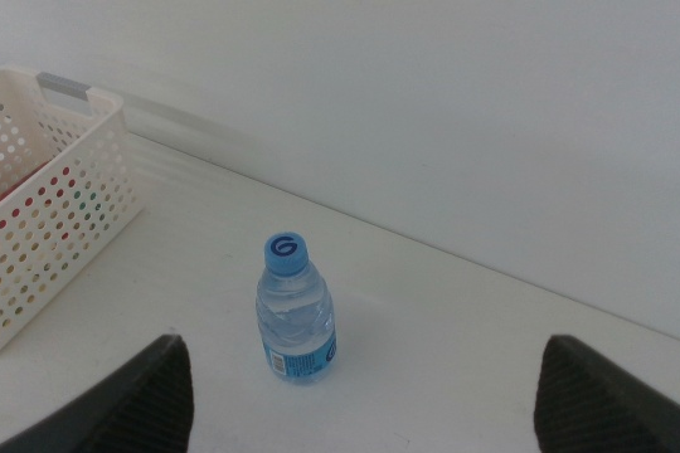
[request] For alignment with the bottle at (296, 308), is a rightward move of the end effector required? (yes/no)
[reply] No.
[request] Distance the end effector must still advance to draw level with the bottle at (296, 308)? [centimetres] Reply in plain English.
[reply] That'd be 29.7 centimeters.
